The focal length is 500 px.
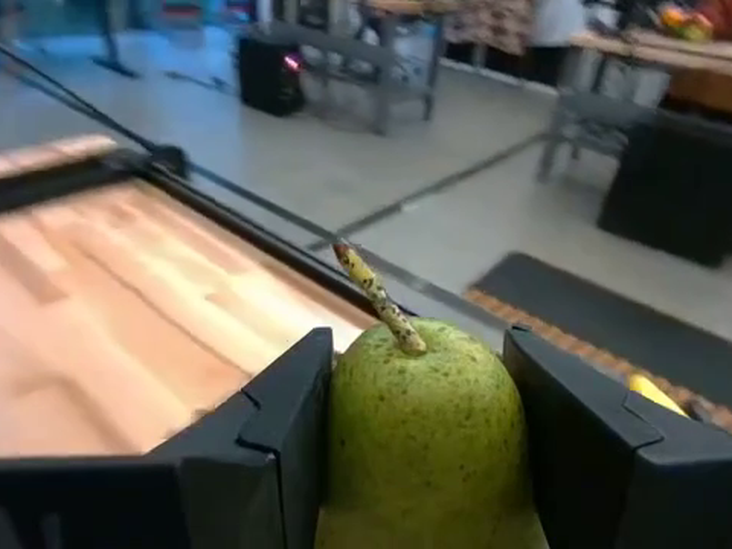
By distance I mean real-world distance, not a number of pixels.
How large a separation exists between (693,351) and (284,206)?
181.1 centimetres

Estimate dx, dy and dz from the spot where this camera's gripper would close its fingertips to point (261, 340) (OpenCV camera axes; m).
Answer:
(-0.107, 0.041, 0.337)

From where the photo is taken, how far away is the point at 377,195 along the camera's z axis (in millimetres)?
2577

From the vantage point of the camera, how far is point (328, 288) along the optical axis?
51.3cm

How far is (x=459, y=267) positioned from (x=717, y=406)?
3.314ft

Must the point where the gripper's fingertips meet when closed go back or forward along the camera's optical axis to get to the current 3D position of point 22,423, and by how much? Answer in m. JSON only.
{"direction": "forward", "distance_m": 0.249}

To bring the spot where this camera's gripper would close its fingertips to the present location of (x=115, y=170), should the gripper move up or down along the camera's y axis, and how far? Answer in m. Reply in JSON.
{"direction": "up", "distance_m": 0.157}

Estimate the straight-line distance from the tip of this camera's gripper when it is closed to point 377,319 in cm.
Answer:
36.9

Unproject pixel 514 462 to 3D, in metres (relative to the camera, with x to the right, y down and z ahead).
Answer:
(0.024, 0.031, 0.080)

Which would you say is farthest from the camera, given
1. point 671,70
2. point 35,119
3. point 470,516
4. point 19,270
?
point 35,119

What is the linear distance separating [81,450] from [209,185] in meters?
2.39

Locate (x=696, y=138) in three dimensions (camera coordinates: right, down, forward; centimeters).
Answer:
(140.5, -58.1, 203.8)

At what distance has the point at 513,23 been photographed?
4.00 m

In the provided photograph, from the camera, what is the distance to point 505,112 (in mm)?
4062

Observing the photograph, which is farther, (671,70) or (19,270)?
(671,70)

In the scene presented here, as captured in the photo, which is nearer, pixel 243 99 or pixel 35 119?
pixel 35 119

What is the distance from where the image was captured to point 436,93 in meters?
4.34

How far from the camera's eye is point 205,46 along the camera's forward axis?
4.65m

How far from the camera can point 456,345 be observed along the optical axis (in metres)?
0.09

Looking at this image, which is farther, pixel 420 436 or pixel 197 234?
pixel 197 234

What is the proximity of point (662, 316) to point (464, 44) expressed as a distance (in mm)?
3470

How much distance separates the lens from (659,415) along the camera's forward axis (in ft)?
0.21

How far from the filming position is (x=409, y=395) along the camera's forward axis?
7.8 cm

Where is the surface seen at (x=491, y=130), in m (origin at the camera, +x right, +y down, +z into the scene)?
(0.937, -1.072, 3.646)

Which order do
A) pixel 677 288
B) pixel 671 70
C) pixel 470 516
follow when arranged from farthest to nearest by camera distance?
pixel 671 70 > pixel 677 288 > pixel 470 516

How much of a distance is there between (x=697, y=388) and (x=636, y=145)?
1131 mm

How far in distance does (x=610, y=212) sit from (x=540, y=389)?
259.2 cm
